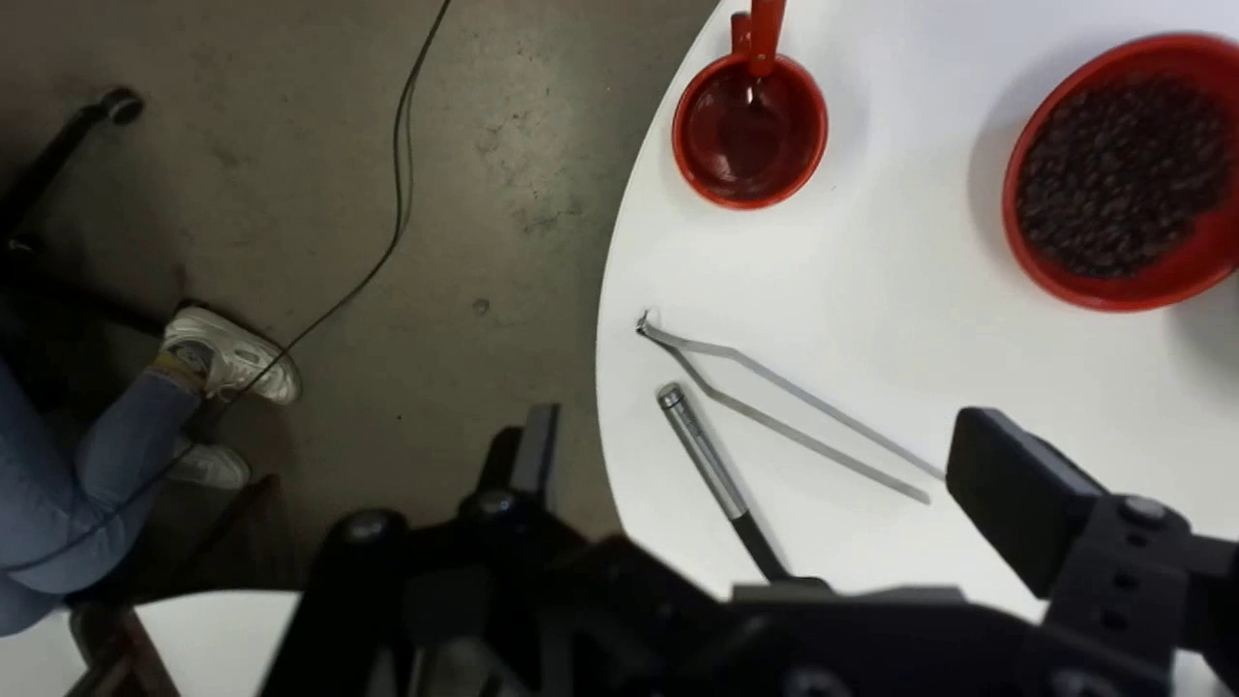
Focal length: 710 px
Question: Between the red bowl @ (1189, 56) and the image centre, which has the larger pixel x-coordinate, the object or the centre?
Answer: the object

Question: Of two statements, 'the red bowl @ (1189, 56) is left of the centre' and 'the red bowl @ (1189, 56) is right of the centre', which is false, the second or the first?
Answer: the first

